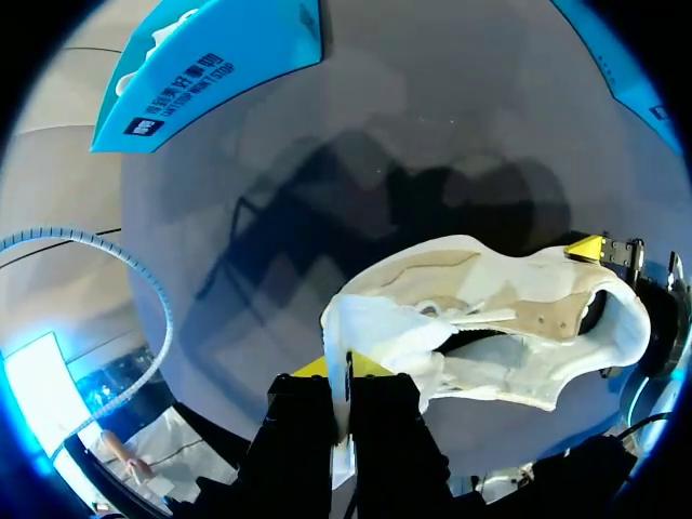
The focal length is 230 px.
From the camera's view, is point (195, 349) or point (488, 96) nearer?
point (488, 96)

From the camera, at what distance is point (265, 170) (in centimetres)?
22.0

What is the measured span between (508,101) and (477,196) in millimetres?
112

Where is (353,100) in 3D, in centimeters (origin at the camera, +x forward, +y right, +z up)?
(17.8, 0.8, 15.8)

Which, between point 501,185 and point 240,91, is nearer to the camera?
point 501,185

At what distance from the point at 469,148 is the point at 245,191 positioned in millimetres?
234

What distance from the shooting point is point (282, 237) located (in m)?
0.232

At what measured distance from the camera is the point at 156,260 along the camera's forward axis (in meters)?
0.326

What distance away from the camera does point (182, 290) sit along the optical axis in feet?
1.026

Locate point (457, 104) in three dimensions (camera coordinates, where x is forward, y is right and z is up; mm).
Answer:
(152, 104, 146)

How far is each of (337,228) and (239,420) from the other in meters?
0.452

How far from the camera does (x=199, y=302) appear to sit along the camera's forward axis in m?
0.302

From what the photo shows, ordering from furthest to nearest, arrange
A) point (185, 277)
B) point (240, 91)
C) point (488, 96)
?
point (185, 277)
point (240, 91)
point (488, 96)

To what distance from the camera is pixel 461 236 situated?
174mm

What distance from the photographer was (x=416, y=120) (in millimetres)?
168

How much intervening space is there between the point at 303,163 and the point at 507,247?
210 mm

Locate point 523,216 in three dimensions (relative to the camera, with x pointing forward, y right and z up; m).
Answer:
(0.158, 0.164, 0.044)

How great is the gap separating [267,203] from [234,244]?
0.071 metres

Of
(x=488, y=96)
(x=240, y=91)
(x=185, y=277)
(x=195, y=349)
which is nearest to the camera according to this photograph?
(x=488, y=96)

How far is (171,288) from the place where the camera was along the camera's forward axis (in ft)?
1.065

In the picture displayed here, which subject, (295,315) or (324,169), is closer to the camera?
(324,169)

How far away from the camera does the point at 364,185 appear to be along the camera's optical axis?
19.6 centimetres

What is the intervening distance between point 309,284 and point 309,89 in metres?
0.210
